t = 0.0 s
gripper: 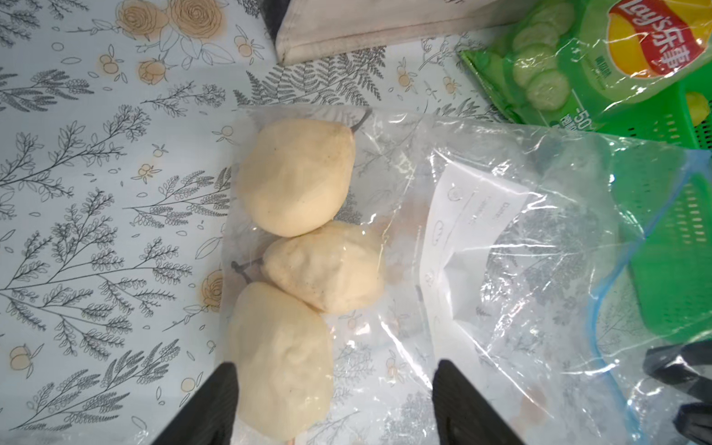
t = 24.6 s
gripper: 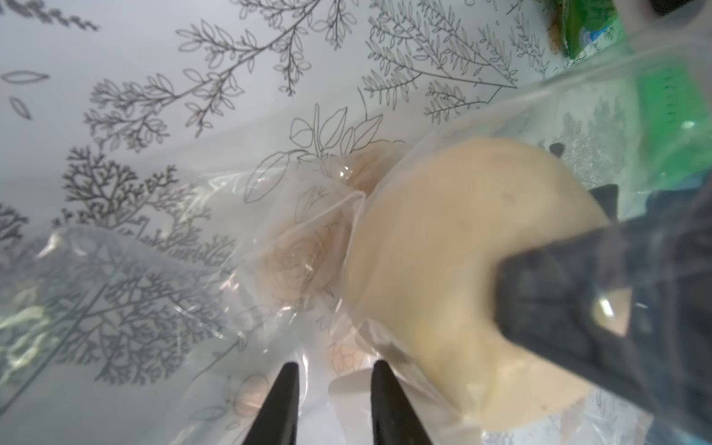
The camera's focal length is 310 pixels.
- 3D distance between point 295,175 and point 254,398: 6.9 cm.
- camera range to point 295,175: 10.3 cm.
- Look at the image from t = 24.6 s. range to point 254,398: 10.1 cm.
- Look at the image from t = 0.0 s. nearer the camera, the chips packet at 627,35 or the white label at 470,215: The white label.
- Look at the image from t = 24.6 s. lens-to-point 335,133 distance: 11.1 cm.
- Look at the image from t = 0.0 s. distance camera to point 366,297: 21.3 cm.
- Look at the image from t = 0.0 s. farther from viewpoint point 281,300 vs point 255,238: Point 255,238.
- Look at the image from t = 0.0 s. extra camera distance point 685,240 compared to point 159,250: 16.9 cm.
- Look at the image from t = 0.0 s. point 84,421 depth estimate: 19.2 cm.
